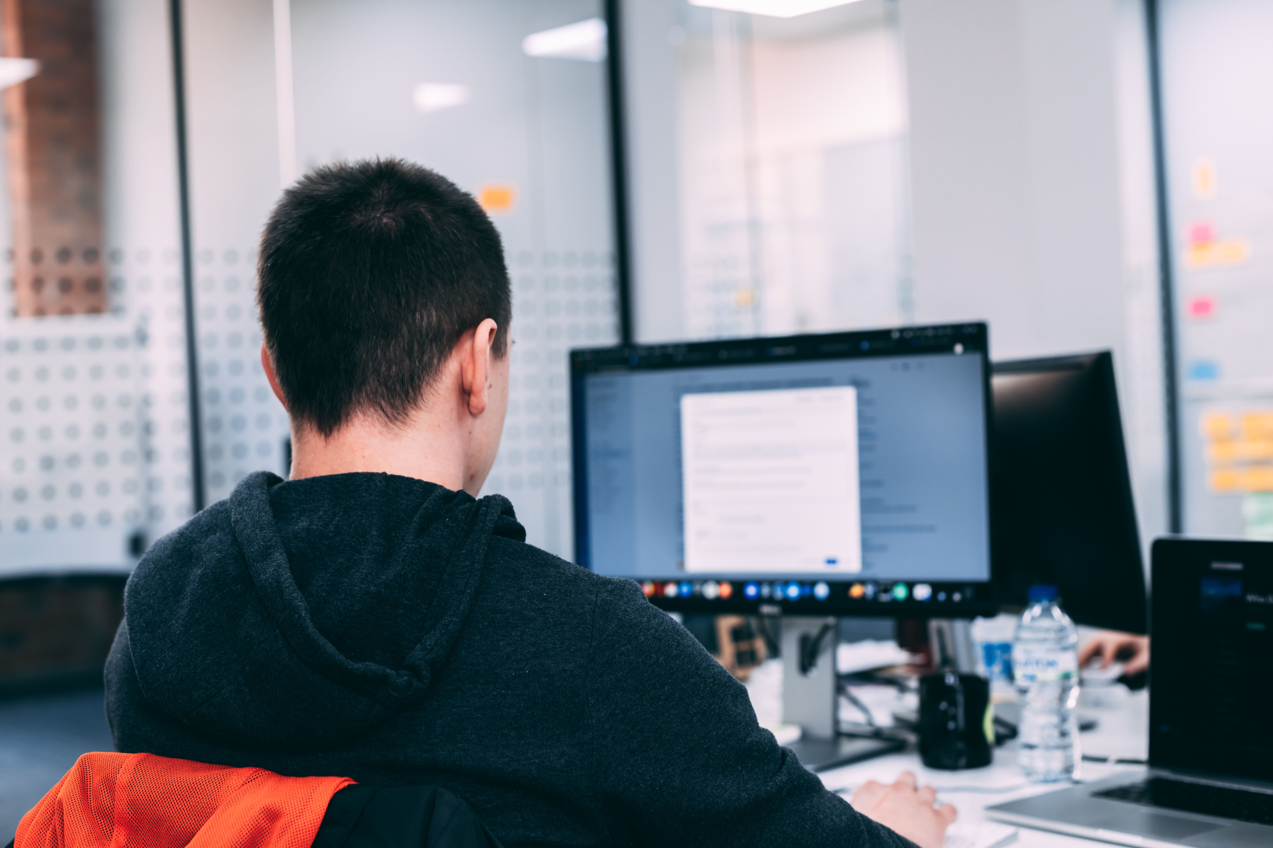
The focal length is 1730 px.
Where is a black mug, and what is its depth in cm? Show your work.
Location: (955, 721)
Edges: (951, 671), (959, 768)
Size in pixels = √((959 − 951)² + (768 − 671)²) = 97 px
Actual size ≈ 11.2 cm
Distance = focal length × actual size ÷ size in pixels = 1730 × 11.2 ÷ 97 = 199.8 cm
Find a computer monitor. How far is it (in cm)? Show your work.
Location: (788, 472)
Edges: (574, 464), (987, 479)
Size in pixels = √((987 − 574)² + (479 − 464)²) = 413 px
Actual size ≈ 48.9 cm
Distance = focal length × actual size ÷ size in pixels = 1730 × 48.9 ÷ 413 = 204.8 cm
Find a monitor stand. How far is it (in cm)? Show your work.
Location: (819, 697)
Edges: (792, 615), (842, 764)
Size in pixels = √((842 − 792)² + (764 − 615)²) = 157 px
Actual size ≈ 19.3 cm
Distance = focal length × actual size ÷ size in pixels = 1730 × 19.3 ÷ 157 = 212.7 cm
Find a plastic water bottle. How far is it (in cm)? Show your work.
Location: (1045, 688)
Edges: (1043, 586), (1048, 780)
Size in pixels = √((1048 − 1043)² + (780 − 586)²) = 194 px
Actual size ≈ 22.8 cm
Distance = focal length × actual size ÷ size in pixels = 1730 × 22.8 ÷ 194 = 203.3 cm
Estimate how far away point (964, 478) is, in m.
1.991
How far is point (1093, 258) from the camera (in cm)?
265.4
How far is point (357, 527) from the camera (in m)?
1.464
